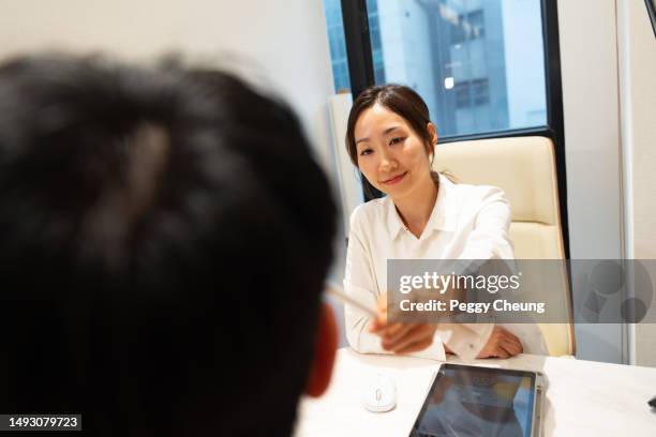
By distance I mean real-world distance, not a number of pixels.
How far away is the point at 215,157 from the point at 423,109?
1.28 meters

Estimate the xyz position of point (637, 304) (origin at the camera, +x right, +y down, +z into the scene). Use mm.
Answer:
(1172, 327, 1598)

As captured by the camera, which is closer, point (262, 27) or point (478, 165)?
point (478, 165)

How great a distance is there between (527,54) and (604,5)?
353 millimetres

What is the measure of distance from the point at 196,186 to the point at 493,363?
0.95m

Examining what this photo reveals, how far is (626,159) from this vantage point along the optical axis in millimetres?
1570

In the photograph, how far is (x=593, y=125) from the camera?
1791mm

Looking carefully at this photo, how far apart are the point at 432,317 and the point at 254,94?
709mm

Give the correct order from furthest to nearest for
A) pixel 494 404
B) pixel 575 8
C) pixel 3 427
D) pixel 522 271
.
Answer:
pixel 575 8
pixel 522 271
pixel 494 404
pixel 3 427

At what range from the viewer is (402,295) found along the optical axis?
90 cm

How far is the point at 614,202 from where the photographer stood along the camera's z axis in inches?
71.3

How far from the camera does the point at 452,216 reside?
1.36 metres

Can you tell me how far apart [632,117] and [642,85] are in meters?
0.10

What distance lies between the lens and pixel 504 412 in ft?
2.50

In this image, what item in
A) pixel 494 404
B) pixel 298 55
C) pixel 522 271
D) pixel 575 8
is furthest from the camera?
pixel 298 55

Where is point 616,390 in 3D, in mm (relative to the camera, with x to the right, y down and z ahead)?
(567, 338, 828)

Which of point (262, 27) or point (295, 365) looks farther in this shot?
point (262, 27)

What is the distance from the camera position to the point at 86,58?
26cm

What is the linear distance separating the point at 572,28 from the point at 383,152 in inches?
43.3

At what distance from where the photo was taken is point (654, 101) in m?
1.33

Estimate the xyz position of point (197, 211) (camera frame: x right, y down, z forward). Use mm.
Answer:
(-64, -3, 206)

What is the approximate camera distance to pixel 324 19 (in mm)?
2420
